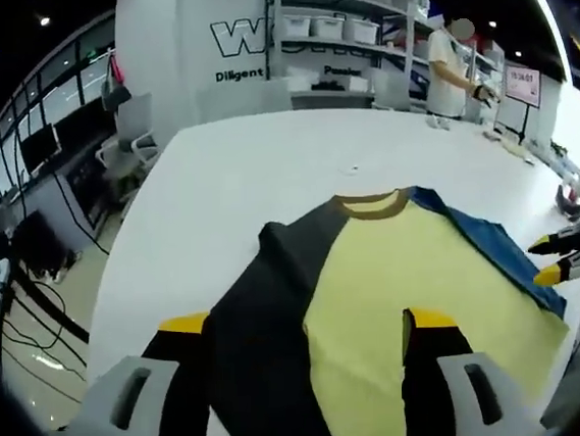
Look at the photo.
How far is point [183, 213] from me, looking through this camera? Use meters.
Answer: ~0.339m.
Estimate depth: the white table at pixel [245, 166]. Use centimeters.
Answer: ~45.5cm.
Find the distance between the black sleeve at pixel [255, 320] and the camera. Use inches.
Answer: ~7.5in.
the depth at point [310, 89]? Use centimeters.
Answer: ~185.8cm.
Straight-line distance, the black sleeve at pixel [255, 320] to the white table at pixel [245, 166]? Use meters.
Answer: ~0.342m.
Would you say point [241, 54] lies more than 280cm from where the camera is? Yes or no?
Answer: No.
